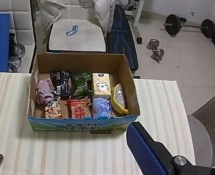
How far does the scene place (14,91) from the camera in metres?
0.579

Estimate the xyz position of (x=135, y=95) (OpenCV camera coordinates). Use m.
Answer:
(0.087, 0.025, 0.552)

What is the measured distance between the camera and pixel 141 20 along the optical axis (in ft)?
7.383

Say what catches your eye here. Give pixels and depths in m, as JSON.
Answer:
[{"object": "cardboard box", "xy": [122, 67], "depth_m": 0.648}, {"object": "blue pouch", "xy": [101, 108], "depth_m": 0.565}]

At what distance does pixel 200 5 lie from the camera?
2210 mm

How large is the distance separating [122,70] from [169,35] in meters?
1.855

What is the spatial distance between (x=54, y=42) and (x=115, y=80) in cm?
66.7

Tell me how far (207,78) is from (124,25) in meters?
1.173

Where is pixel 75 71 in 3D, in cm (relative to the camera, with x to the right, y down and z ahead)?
(-12.0, -6.0, 65.4)

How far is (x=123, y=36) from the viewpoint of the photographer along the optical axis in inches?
67.25

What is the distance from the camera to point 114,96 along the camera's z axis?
0.608 meters

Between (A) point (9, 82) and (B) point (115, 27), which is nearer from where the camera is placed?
(A) point (9, 82)

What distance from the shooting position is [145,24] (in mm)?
2221

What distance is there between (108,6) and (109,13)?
0.208 feet

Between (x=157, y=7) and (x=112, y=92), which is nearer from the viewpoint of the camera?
(x=112, y=92)

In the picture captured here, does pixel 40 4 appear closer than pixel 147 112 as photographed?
No

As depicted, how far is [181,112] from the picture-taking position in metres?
0.688

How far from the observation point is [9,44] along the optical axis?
1.003 metres
